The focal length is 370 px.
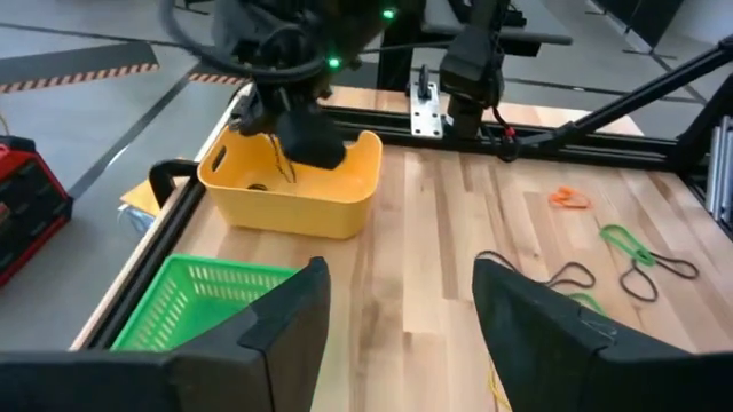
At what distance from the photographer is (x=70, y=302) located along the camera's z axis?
1255 millimetres

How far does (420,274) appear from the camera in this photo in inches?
16.94

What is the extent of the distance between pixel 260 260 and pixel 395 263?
6.19 inches

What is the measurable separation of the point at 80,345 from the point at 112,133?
6.603 ft

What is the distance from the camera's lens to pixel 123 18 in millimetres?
2986

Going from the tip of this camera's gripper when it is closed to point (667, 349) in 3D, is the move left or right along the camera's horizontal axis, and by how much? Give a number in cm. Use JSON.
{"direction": "right", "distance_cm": 3.7}

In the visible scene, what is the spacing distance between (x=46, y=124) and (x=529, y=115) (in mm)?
2393

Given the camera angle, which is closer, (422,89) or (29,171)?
(422,89)

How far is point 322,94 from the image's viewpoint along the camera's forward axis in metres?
0.35

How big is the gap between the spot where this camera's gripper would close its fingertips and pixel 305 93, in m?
0.25

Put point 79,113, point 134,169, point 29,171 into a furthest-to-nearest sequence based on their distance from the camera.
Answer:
point 79,113 > point 134,169 > point 29,171

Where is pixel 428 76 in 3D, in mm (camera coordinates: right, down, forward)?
(112, -253, 703)

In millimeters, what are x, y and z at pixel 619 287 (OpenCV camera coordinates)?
(294, 93, 434)

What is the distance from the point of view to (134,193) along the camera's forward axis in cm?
129.0

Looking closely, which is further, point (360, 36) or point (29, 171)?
point (29, 171)

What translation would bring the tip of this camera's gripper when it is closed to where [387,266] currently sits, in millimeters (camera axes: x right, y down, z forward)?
(11, 47, 326)

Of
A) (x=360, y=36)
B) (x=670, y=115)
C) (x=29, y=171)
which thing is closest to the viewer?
(x=360, y=36)

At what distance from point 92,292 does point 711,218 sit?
65.81 inches

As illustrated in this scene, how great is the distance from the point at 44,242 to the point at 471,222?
164.1cm

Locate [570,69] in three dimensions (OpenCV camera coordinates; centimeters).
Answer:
(156.1, -109.0, 285.5)

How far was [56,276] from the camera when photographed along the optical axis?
132.2 cm

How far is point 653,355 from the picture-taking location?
0.06 m

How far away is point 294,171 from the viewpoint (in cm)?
53.1

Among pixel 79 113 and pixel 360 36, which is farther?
pixel 79 113

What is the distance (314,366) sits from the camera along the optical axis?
3.46 inches

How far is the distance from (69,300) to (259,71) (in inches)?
55.77

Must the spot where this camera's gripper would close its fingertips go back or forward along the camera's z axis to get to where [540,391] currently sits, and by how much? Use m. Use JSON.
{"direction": "back", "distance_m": 0.037}
